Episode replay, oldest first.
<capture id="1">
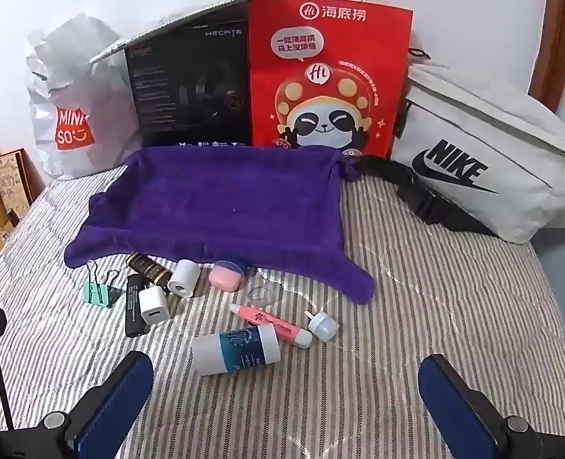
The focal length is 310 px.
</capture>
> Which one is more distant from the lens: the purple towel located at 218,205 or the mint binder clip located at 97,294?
The purple towel.
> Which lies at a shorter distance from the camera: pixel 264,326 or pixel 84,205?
Pixel 264,326.
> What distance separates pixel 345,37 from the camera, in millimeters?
About 376 mm.
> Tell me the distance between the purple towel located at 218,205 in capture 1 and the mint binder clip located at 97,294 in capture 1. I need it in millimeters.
About 202 mm.
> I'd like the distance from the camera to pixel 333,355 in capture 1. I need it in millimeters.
About 274 mm.
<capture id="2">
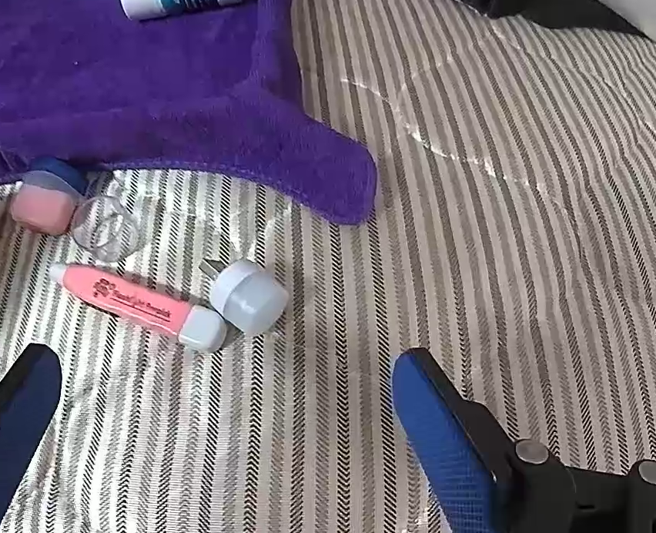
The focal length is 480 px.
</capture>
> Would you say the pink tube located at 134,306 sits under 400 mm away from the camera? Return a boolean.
True
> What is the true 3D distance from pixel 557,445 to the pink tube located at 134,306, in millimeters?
About 177 mm.
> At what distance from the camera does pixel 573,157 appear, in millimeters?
About 214 mm.
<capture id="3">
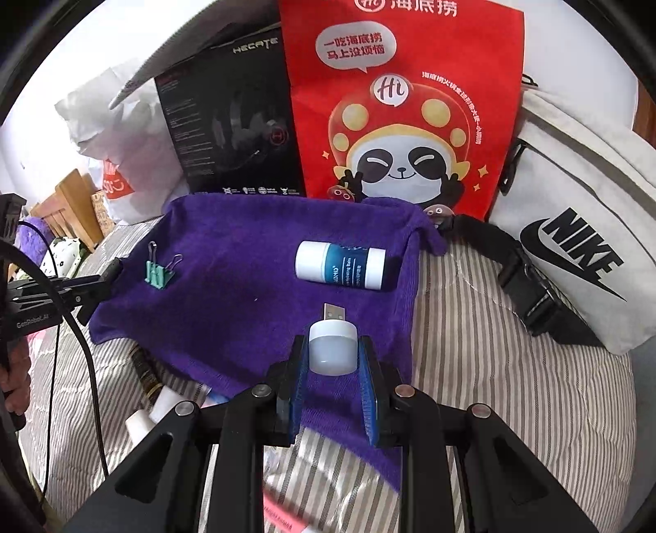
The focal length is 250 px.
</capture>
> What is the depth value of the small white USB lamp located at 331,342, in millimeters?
About 111 mm.
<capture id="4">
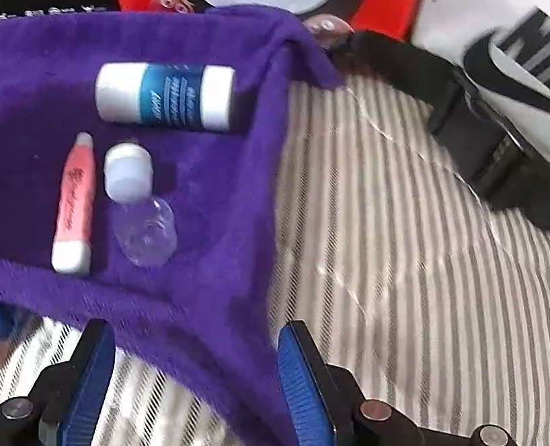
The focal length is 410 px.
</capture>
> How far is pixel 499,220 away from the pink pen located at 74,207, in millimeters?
About 231 mm.
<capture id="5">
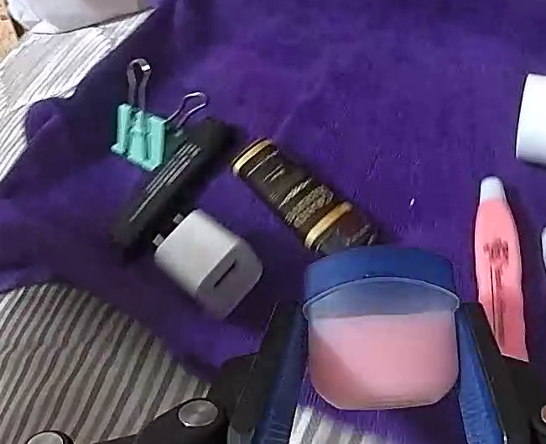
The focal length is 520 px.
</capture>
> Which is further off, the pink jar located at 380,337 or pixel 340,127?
Pixel 340,127.
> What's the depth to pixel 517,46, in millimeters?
About 218 mm.
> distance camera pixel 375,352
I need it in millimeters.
About 108 mm.
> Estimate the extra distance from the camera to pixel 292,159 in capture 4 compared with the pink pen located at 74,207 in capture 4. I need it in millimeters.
About 51 mm.
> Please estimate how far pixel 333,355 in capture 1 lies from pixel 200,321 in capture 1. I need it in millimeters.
About 138 mm.
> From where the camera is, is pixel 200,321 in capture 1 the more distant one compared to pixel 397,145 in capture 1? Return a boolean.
False
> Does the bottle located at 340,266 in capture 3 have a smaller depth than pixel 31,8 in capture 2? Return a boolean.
True
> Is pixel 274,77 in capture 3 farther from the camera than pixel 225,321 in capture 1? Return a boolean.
False
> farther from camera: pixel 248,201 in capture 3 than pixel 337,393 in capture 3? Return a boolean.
True
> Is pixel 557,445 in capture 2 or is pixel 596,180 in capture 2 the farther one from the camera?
Pixel 596,180 in capture 2.
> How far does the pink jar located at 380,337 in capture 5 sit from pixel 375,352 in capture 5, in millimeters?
About 4 mm.
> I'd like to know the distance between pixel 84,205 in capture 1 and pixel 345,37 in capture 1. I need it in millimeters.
About 485 mm.
